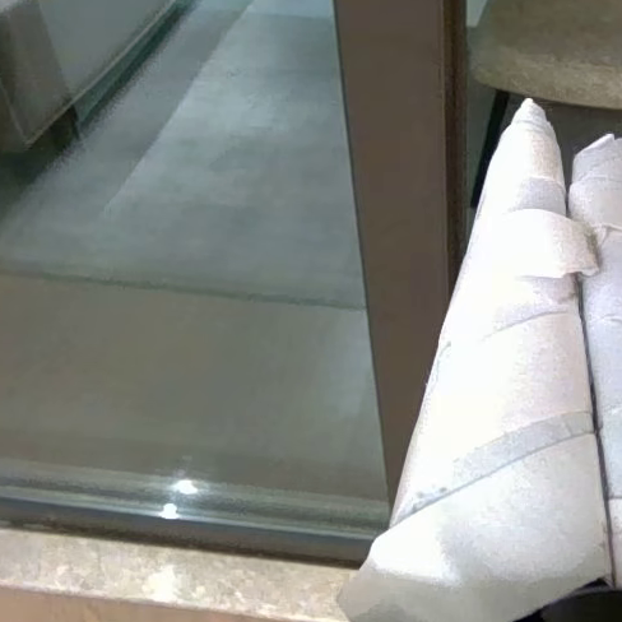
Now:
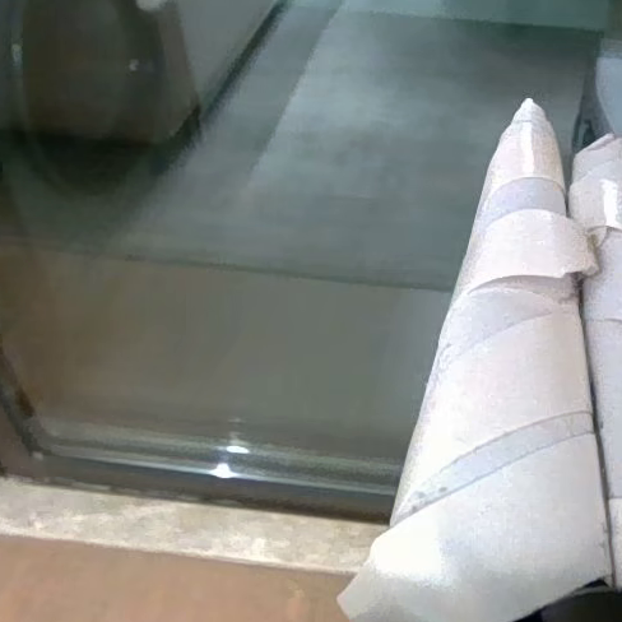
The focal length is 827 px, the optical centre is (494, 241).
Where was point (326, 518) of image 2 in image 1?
[142, 542]
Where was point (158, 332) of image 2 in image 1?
out of view
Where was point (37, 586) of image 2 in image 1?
out of view
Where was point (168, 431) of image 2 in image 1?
out of view
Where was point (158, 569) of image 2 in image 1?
out of view
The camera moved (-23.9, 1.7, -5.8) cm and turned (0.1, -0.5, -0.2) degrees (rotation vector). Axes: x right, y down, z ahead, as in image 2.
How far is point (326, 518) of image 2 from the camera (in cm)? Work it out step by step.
Match in image 1: (142, 542)
Lens distortion: small
With the camera's turn undone = (142, 542) rotated by (-0.1, 0.5, 0.2) degrees = (149, 541)
Parallax in x = 149 - 326 = -177 px
Pixels from centre = 149 - 494 = -345 px
Depth = (focal length × move right - pixels from centre × move ahead) / parallax = (827 × (-23.9) - (-345) × (-5.8)) / (-177) = (-19765.3 - 2001) / (-177) = -21766.3 / (-177) = 123.0 cm
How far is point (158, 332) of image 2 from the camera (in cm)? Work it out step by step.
Match in image 1: out of view, so can't triangulate
Depth ≈ 102.9 cm
